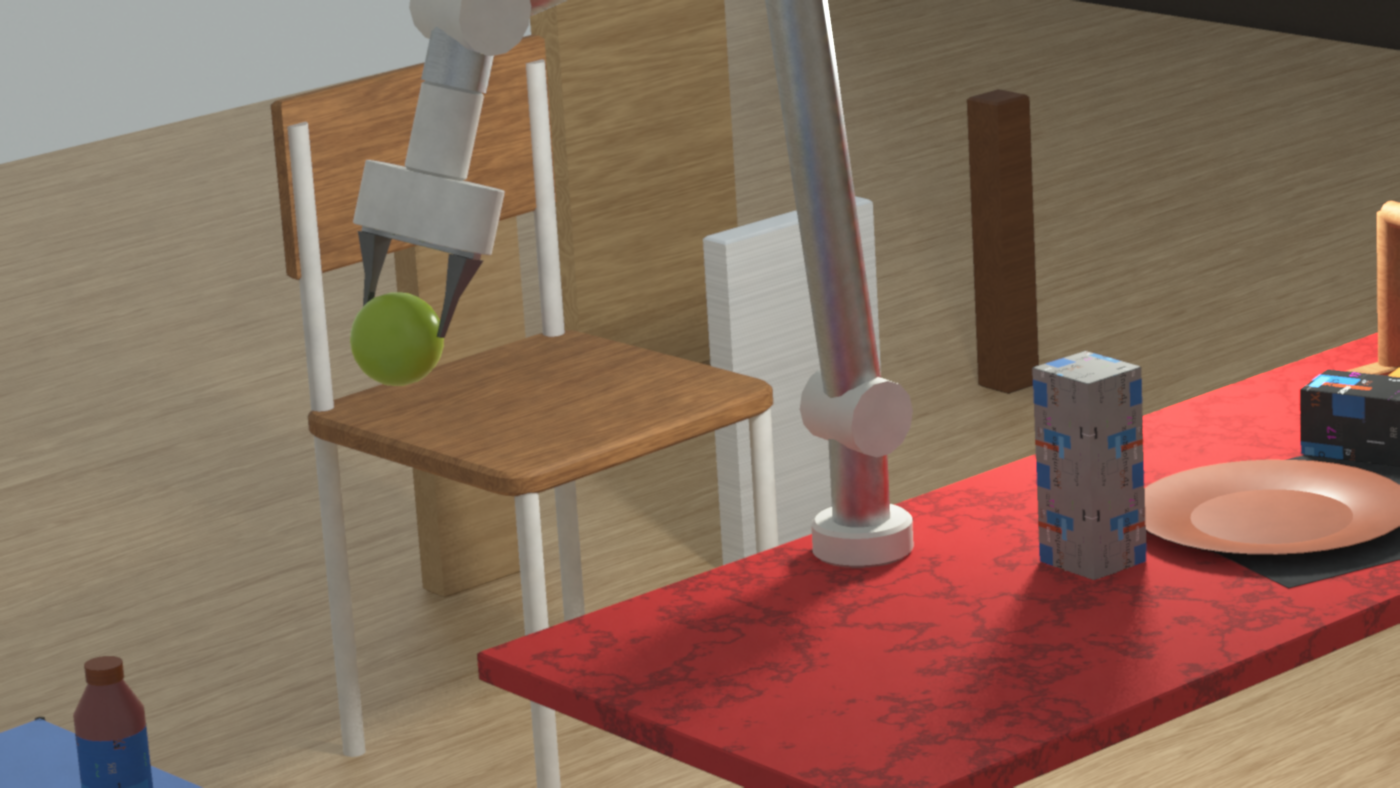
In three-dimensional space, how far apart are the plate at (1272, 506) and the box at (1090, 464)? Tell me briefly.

The plate at (1272, 506) and the box at (1090, 464) are 27 centimeters apart.

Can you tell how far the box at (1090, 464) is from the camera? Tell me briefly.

Looking through the camera, the box at (1090, 464) is about 372 centimeters away.

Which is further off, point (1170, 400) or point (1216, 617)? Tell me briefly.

For point (1170, 400) versus point (1216, 617), the deeper object is point (1170, 400).

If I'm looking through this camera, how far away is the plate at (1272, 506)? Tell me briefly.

From where the picture was taken, the plate at (1272, 506) is about 391 centimeters away.

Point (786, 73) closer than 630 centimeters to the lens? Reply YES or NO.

YES.

